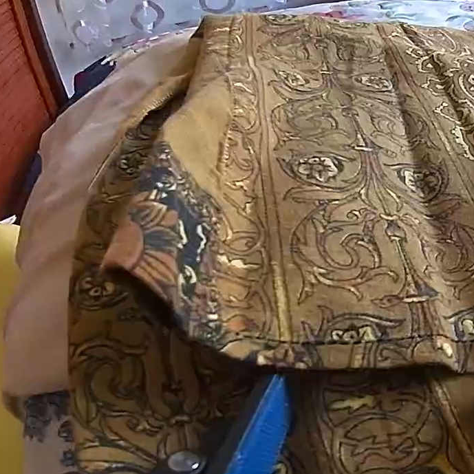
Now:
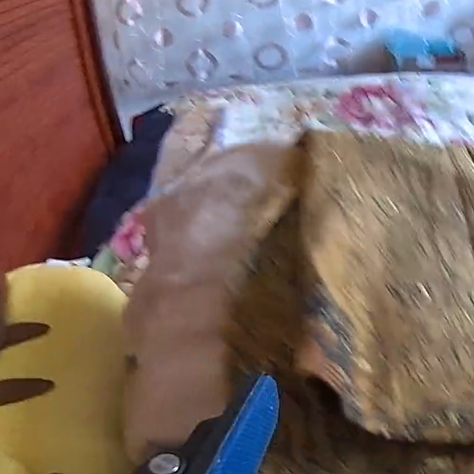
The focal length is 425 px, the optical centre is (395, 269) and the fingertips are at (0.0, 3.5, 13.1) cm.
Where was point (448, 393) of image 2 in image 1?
[360, 296]
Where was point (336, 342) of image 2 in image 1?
[177, 228]
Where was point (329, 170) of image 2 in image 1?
[225, 51]
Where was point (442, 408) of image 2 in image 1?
[351, 318]
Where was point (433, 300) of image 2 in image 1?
[343, 176]
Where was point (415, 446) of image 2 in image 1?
[310, 375]
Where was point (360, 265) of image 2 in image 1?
[244, 140]
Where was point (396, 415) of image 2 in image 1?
[278, 332]
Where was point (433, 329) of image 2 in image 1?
[341, 210]
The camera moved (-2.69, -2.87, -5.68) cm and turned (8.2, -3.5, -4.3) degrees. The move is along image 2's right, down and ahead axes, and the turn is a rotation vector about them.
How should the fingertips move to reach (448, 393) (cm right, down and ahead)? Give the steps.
Match in image 1: (360, 296)
Lens distortion: small
Without the rotation = (360, 296) rotated by (-8.2, 3.5, 4.3) degrees = (381, 356)
Parallax in x = 381 − 448 = -67 px
Pixels from centre = 381 − 395 = -14 px
Depth = (focal length × move right − pixels from centre × move ahead) / parallax = (425 × (-2.69) − (-14) × (-5.68)) / (-67) = (-1143.25 − 79.52) / (-67) = -1222.77 / (-67) = 18.3 cm
Right of the camera ≈ 2.3 cm
Down from the camera ≈ 5.5 cm
From the fingertips = (right, down, depth) − fingertips = (2.3, 5.5, 18.3) − (0.0, 3.5, 13.1) = (2.3, 2.0, 5.2) cm
Between the fingers? no
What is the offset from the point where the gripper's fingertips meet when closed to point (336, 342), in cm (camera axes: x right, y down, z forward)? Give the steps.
Match in image 1: (177, 228)
Lens distortion: too large to triangulate
Estimated depth ≈ 17.7 cm
Right of the camera = (x − centre x) × depth / focal length = (336 − 395) × 17.7 / 425 = -2.5 cm
Down from the camera = (y − centre y) × depth / focal length = (342 − 269) × 17.7 / 425 = 3.0 cm
From the fingertips = (right, down, depth) − fingertips = (-2.5, 3.0, 17.7) − (0.0, 3.5, 13.1) = (-2.5, -0.5, 4.6) cm
Between the fingers? no
